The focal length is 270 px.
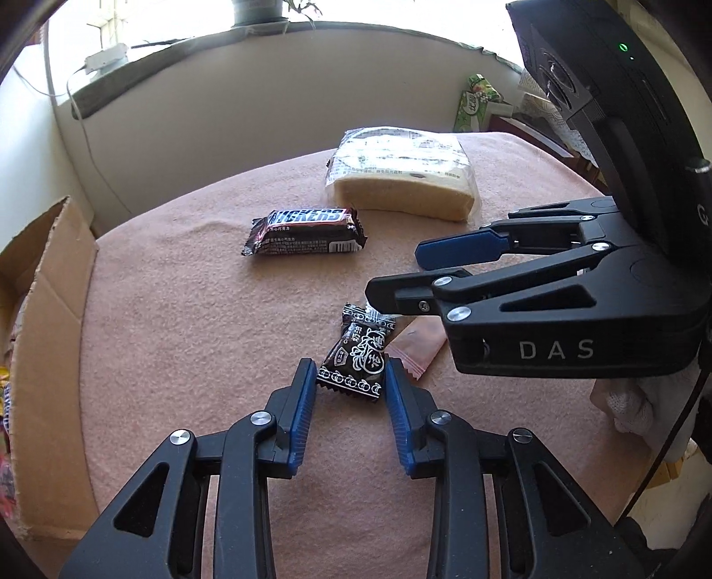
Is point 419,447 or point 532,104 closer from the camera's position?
point 419,447

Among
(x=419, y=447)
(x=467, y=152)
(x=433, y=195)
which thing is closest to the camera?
(x=419, y=447)

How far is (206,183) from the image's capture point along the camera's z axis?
0.550 meters

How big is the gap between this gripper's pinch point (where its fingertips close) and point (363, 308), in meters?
0.031

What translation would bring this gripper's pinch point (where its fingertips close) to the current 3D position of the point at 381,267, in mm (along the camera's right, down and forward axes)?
(18, -52, 33)

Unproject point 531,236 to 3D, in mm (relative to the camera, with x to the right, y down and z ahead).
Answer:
(91, -30, 114)

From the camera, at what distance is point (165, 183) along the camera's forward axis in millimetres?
485

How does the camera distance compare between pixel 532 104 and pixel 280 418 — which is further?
pixel 532 104

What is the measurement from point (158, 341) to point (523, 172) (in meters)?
0.400

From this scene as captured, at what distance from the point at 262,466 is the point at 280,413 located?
21mm

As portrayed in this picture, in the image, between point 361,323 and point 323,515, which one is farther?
point 361,323

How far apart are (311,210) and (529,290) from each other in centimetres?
13.6

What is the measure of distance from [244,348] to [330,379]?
0.156 ft

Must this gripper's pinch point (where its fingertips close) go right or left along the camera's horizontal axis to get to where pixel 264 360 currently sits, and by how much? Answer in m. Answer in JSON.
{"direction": "left", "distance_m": 0.041}

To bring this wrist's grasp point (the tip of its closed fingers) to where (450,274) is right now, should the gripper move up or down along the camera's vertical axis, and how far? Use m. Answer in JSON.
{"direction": "up", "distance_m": 0.043}

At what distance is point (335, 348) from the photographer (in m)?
0.121

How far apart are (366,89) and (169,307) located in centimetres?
71.7

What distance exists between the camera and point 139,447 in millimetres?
89

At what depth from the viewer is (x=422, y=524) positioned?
7.9 cm

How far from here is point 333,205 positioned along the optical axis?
19.5cm

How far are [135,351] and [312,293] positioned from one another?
0.113 meters

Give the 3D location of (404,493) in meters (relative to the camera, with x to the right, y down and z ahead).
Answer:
(0.022, 0.080, 0.088)

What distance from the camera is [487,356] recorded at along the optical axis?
0.062m

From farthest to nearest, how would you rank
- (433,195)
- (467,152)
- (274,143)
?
1. (274,143)
2. (467,152)
3. (433,195)

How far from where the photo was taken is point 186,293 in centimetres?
14.5

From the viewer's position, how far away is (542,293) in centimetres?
5.8

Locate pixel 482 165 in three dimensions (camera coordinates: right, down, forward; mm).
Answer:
(151, -150, 262)
